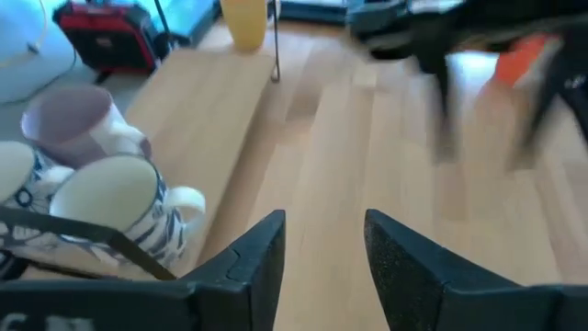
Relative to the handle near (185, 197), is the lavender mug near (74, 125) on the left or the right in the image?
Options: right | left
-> left
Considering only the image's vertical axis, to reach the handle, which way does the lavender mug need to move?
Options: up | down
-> down
